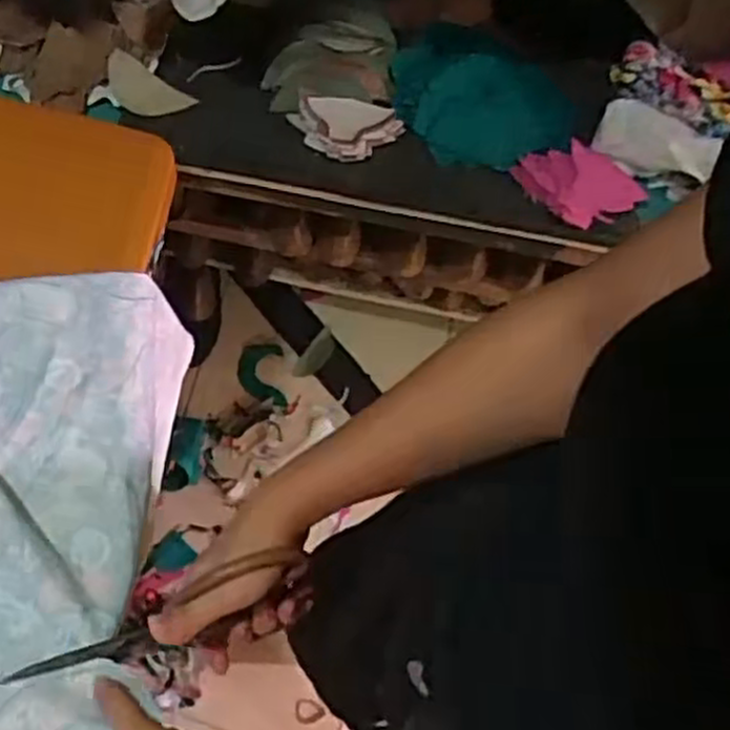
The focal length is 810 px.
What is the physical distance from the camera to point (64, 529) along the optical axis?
0.536 meters

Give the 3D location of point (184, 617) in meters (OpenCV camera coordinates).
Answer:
(-0.105, 0.141, 0.464)

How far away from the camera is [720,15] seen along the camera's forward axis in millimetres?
1041

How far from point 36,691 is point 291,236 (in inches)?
26.64

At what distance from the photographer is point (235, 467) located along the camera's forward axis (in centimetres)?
133.9

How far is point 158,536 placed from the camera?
1.263 m

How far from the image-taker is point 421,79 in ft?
2.813

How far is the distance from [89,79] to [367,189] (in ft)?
1.197

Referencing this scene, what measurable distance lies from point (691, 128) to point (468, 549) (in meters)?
0.553

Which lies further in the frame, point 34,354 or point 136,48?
point 136,48

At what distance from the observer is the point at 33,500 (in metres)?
0.536

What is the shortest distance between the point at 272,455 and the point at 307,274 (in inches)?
12.28

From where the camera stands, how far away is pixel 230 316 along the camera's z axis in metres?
1.385

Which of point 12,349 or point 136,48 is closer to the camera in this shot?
point 12,349

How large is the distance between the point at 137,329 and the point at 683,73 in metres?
0.630

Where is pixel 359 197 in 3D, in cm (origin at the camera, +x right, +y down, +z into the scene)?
(-1.0, -17.7, 85.5)

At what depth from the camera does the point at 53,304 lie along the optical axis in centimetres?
59.9

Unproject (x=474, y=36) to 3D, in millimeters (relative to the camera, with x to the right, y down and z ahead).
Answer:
(117, -373, 928)

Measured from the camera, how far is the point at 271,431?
1371 mm

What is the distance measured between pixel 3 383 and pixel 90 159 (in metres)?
0.221
